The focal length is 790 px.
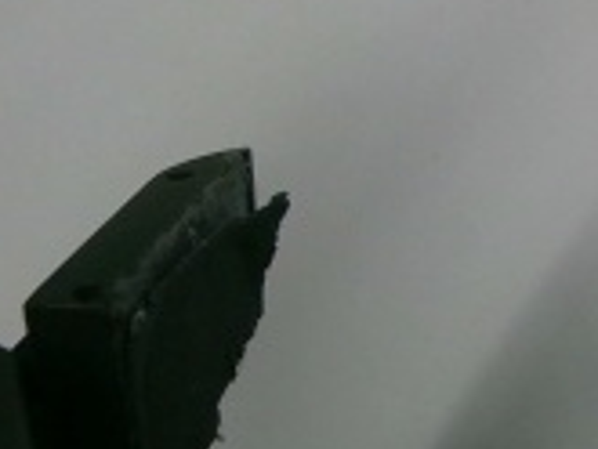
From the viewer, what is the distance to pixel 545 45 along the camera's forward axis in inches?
7.27

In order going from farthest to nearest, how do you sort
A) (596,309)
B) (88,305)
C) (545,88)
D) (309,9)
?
(309,9)
(545,88)
(596,309)
(88,305)

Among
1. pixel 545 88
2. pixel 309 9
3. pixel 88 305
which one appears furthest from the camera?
pixel 309 9

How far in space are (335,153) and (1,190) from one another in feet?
0.248

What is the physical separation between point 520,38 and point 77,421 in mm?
148

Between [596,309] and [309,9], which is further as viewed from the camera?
[309,9]

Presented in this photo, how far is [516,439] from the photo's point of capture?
6.02 inches

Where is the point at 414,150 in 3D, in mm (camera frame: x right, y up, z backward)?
(27, 17, -180)

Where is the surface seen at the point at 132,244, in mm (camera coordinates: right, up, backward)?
(-15, -2, -79)

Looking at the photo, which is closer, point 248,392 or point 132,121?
point 248,392

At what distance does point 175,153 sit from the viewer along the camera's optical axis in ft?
0.627

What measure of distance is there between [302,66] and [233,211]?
108 mm

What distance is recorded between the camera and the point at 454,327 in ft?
0.536

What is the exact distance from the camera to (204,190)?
0.089 m

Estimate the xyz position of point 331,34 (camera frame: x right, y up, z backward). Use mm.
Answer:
(8, 48, -197)

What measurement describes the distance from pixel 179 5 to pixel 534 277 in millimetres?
114

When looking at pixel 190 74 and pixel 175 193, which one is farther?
pixel 190 74

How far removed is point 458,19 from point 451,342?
8.2 centimetres

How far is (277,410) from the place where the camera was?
0.164 meters

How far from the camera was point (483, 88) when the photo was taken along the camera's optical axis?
183 millimetres

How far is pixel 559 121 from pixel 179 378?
12.7 cm

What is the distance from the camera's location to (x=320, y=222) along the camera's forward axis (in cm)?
17.8

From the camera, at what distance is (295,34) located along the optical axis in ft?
0.651
